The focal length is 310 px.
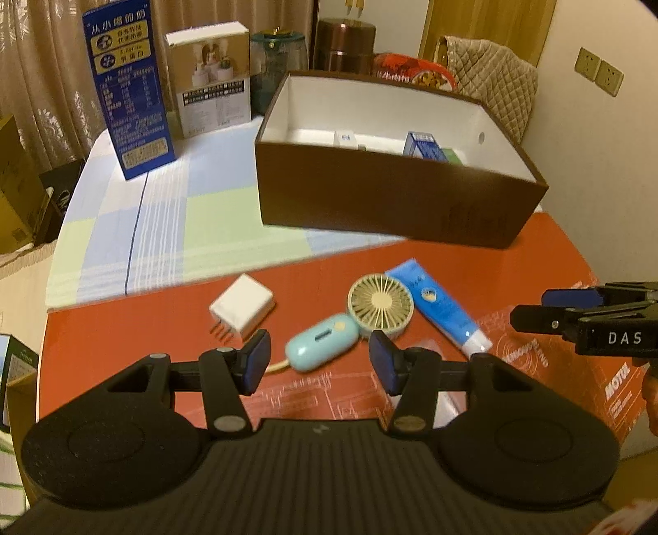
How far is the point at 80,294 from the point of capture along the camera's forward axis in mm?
284

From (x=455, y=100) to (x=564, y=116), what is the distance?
622mm

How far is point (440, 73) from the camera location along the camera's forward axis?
1.719 ft

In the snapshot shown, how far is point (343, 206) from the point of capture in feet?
1.106

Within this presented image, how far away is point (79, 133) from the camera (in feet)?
3.559

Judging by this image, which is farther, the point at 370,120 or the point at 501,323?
the point at 370,120

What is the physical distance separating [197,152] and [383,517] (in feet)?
1.704

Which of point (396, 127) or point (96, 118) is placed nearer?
point (396, 127)

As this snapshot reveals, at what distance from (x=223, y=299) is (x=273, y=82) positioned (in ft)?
1.314

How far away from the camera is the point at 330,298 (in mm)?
316

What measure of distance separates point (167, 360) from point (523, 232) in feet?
1.618

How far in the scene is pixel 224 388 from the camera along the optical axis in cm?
7.6

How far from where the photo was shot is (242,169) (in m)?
0.433

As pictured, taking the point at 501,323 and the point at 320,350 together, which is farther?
the point at 501,323

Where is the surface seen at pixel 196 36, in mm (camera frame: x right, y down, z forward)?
(-197, -355, 358)

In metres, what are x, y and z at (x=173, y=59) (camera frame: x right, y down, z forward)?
(-0.229, -0.313, 0.359)

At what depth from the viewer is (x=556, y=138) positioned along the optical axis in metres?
0.723
